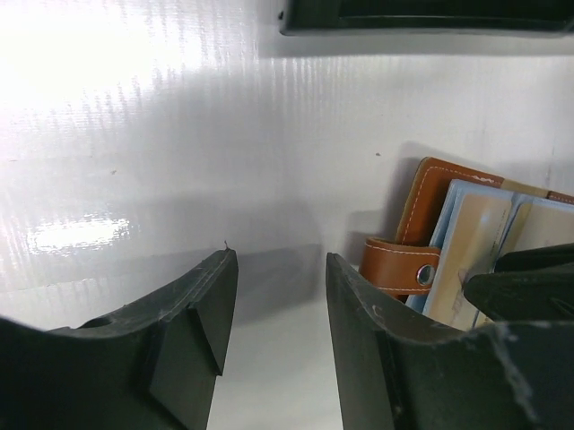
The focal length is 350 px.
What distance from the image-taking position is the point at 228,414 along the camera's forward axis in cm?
17.5

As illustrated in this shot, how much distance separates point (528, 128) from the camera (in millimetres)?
176

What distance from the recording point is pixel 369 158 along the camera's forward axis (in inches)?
6.15

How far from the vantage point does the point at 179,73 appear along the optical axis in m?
0.126

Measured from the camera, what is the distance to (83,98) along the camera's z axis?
12.0 centimetres

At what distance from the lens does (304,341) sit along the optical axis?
0.175 meters

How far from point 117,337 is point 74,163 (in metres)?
0.096

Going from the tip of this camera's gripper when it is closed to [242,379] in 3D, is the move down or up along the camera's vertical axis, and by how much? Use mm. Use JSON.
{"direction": "down", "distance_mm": 63}

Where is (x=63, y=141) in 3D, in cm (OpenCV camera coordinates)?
(-8.0, -2.7, 12.2)

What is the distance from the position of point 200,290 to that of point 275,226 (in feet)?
0.201

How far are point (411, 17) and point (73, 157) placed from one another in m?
0.124

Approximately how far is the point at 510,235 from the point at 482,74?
8.3 centimetres

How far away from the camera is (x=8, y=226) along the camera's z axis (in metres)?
0.125

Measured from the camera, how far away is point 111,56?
0.119 m

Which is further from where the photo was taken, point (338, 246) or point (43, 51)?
point (338, 246)

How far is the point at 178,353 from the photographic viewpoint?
7.5 centimetres

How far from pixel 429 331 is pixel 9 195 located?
0.460 ft

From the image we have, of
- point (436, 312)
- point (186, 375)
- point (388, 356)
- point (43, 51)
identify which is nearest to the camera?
point (388, 356)

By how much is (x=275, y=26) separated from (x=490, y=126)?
11.3 centimetres

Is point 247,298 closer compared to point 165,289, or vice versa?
point 165,289

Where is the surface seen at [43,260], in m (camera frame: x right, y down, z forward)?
(-0.093, 0.016, 0.131)

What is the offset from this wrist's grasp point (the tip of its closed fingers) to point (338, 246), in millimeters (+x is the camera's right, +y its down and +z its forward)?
(27, -3, 15)

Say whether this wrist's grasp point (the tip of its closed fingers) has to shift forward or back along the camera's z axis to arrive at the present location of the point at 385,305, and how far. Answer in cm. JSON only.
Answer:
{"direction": "back", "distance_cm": 6.2}

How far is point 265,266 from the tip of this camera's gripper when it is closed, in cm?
1.2

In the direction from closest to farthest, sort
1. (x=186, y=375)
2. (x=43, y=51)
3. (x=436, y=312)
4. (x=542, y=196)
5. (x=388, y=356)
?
(x=388, y=356) → (x=186, y=375) → (x=43, y=51) → (x=436, y=312) → (x=542, y=196)

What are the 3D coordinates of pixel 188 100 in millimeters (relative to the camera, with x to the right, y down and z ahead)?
(-38, -44, 129)
